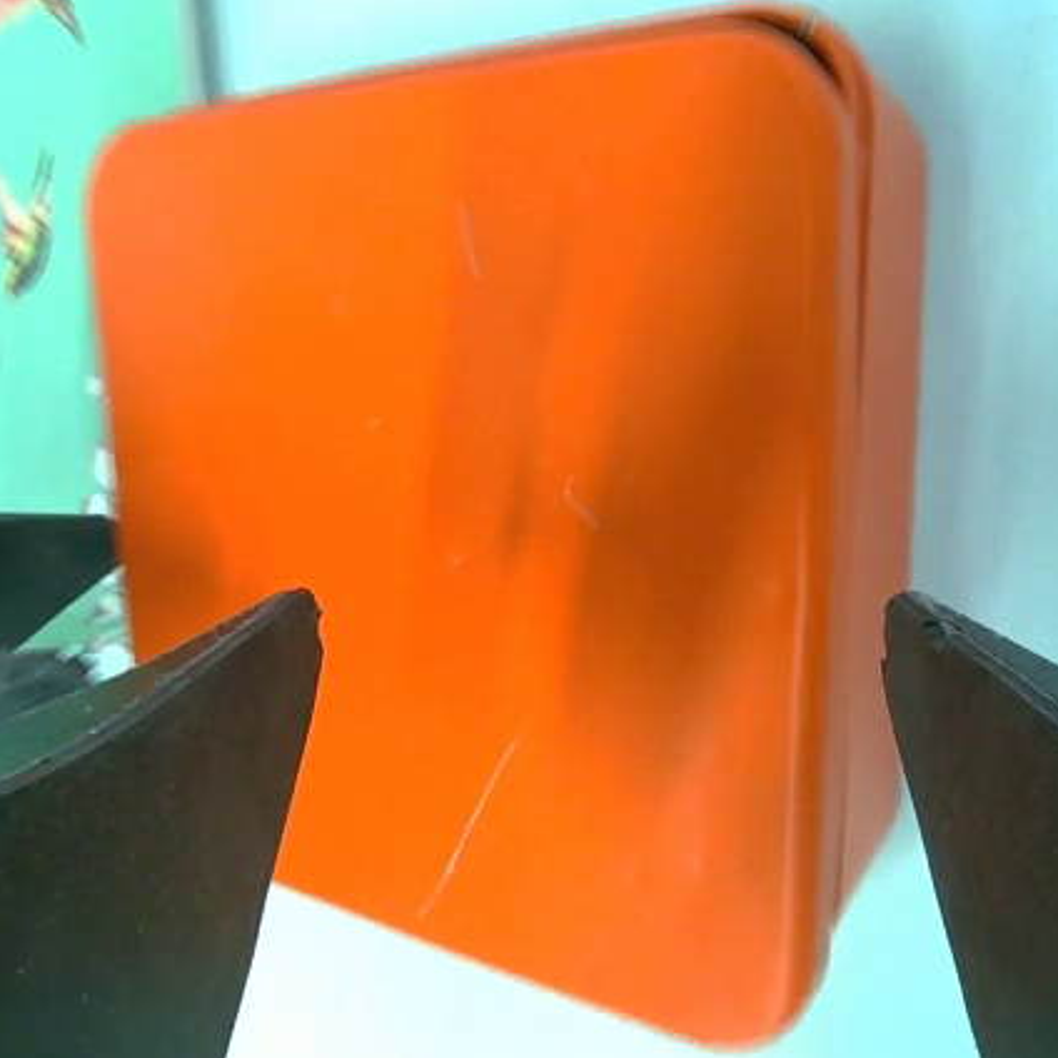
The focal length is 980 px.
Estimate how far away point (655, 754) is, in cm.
17.7
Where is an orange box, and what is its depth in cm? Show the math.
Location: (512, 350)
Edge pixels: (493, 52), (586, 998)
Size in the image = sqrt((586 - 493)^2 + (998 - 52)^2) = 951 px
Actual size: about 18.2 cm
Distance = focal length * actual size / size in the image = 980 * 18.2 / 951 = 18.8 cm
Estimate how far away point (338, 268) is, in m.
0.203
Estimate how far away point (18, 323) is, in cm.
36.0
